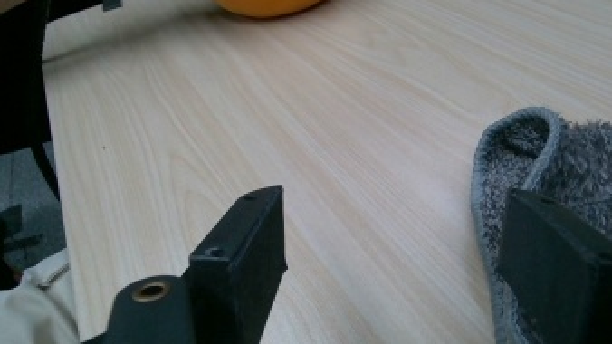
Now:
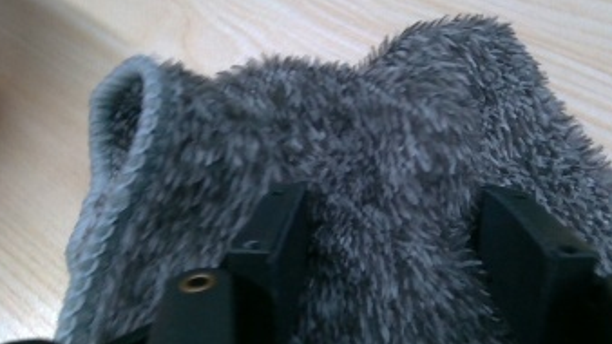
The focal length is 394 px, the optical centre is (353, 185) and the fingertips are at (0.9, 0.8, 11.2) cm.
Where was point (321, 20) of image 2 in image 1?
[604, 111]
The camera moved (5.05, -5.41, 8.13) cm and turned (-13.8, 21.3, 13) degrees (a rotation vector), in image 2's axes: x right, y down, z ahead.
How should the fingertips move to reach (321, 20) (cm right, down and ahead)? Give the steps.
Match in image 1: (604, 111)
Lens distortion: small
With the camera's turn undone = (604, 111) rotated by (13.8, -21.3, -13) degrees = (413, -13)
Shift in x = 413 - 321 = 92 px
Pixels from centre = 413 - 353 = 60 px
Depth = (focal length * move right - pixels from centre * move ahead) / shift = (394 * 5.05 - 60 * 8.13) / 92 = (1989.7 - 487.8) / 92 = 1501.9 / 92 = 16.3 cm
Right of the camera = (x - centre x) * depth / focal length = (321 - 353) * 16.3 / 394 = -1.3 cm
Down from the camera = (y - centre y) * depth / focal length = (20 - 185) * 16.3 / 394 = -6.8 cm
From the fingertips = (right, down, depth) - fingertips = (-1.3, -6.8, 16.3) - (0.9, 0.8, 11.2) = (-2.2, -7.6, 5.1) cm
Is that point where the fingertips would close? no
